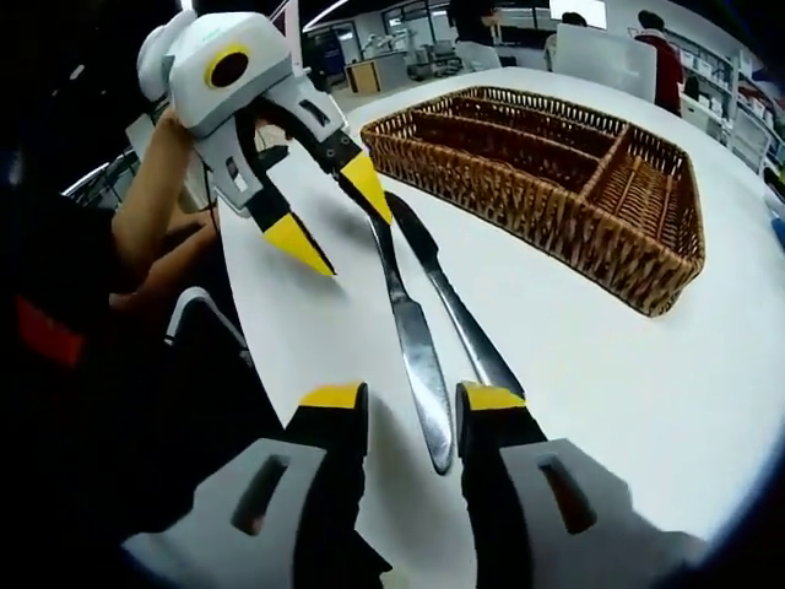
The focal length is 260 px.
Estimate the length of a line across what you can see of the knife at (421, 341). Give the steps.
Physical span ~ 1.9 cm
Edges: (401, 347), (432, 339)
Apparent span = sqrt((432 - 401)**2 + (347 - 339)**2) = 32 px
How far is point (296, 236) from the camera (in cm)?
14.1
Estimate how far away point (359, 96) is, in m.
3.870
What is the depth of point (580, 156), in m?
0.168
